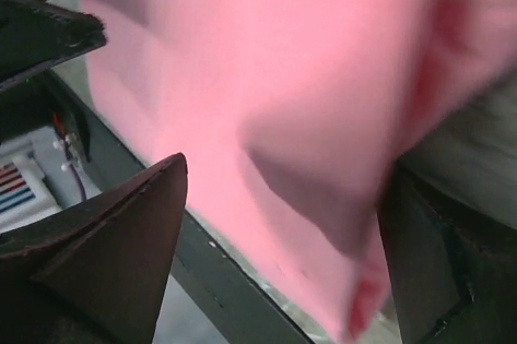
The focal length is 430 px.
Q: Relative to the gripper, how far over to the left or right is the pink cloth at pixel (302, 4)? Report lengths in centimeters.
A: Right by 0.7 centimetres.
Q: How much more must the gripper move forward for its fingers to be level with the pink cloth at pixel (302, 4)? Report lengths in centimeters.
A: 1.5 centimetres.
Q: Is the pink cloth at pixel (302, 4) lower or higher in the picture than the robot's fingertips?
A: Higher.
